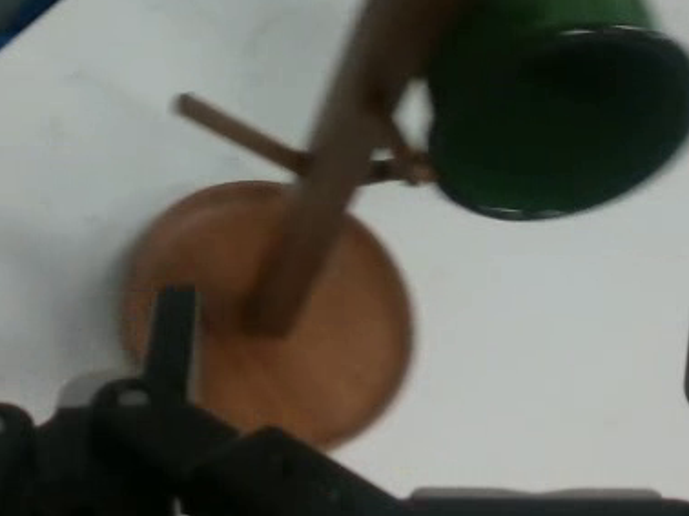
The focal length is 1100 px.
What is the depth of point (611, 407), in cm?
56.0
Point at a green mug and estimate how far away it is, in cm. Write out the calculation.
Pixel: (564, 99)
Opposite edges: (455, 23), (677, 150)
Apparent size = sqrt((677 - 455)**2 + (150 - 23)**2) = 256 px
Real size ~ 8.7 cm
Depth = focal length * real size / apparent size = 1100 * 8.7 / 256 = 37.4 cm
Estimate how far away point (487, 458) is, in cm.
53.0
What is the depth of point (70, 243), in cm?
56.3
